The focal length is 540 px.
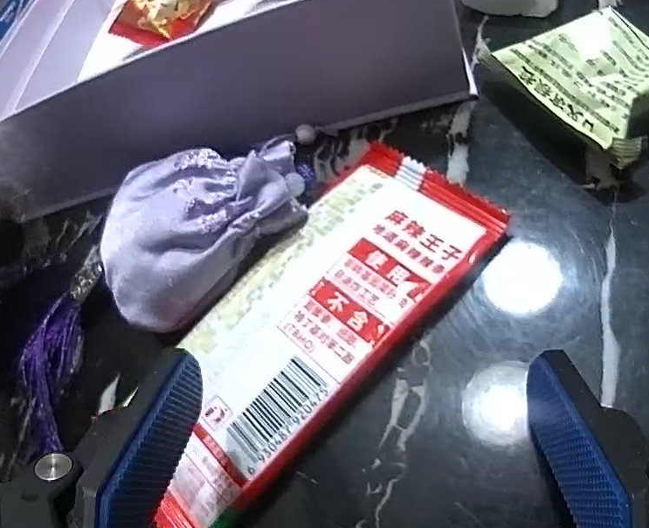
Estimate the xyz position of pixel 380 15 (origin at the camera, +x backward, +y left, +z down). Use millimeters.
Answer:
(-156, -17, -78)

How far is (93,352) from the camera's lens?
0.618 ft

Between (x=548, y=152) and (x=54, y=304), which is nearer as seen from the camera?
(x=548, y=152)

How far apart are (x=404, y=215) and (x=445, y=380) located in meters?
0.052

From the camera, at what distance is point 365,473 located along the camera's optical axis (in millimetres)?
137

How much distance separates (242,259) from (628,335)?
0.117 metres

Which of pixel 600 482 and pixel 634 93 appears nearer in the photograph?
pixel 600 482

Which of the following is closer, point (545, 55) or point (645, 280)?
point (645, 280)

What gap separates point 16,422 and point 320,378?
0.135 metres

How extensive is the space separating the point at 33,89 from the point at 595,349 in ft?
0.944

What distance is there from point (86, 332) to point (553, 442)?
0.167 metres

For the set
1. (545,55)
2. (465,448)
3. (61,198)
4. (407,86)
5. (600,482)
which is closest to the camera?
(600,482)

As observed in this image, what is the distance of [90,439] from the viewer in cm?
8.9

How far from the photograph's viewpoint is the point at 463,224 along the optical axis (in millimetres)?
155

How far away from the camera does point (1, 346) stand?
0.683 ft

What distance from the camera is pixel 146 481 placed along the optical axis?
0.294ft

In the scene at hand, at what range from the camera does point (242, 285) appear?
16.7cm

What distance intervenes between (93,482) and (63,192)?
0.601 ft

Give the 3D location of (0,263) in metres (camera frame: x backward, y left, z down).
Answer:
(-0.188, 0.130, 0.003)

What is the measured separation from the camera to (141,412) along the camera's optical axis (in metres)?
0.096

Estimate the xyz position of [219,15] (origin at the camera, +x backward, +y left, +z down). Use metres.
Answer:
(-0.268, 0.059, -0.134)

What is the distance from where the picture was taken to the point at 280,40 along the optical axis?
16.4cm

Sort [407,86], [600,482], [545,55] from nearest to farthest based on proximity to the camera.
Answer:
1. [600,482]
2. [545,55]
3. [407,86]
